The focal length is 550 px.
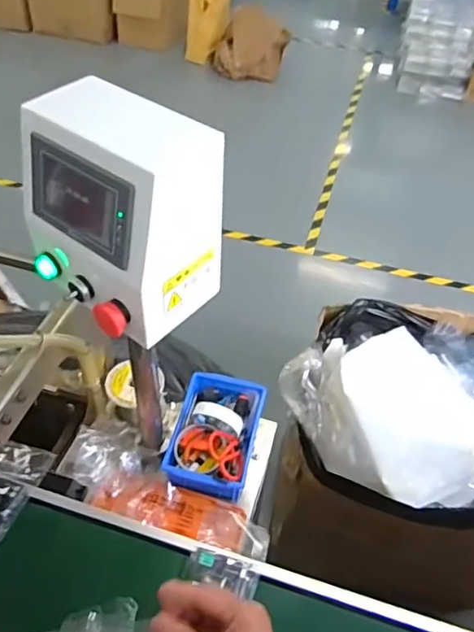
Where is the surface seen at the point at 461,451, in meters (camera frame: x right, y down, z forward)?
(0.419, 0.252, 1.027)

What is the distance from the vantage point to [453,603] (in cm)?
134.6

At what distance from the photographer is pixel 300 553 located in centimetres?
137.8

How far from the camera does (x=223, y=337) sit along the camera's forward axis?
2.507 m

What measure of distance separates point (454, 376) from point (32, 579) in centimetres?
93.9

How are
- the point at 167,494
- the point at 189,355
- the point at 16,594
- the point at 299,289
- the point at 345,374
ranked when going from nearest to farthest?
1. the point at 16,594
2. the point at 167,494
3. the point at 345,374
4. the point at 189,355
5. the point at 299,289

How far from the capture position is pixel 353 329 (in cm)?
136.8

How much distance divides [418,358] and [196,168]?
0.840 m

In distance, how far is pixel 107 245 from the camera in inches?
20.01

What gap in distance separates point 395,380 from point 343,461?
0.200 m

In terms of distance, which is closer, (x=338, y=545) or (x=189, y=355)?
(x=338, y=545)

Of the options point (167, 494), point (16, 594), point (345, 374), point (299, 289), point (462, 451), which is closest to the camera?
point (16, 594)

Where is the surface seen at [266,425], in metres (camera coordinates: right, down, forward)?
(0.051, 0.193, 0.959)

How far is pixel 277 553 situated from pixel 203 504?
627 millimetres

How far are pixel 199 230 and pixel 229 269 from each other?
6.197ft

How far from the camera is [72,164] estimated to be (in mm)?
507

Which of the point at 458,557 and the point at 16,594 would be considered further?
the point at 458,557

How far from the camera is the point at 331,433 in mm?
1096

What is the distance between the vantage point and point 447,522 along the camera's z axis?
0.983 metres

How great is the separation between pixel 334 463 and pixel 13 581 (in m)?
0.628

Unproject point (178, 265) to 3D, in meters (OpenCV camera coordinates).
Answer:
(-0.058, -0.050, 0.546)

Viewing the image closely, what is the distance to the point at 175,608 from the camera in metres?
0.433

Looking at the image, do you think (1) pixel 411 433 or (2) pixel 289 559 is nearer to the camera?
(1) pixel 411 433
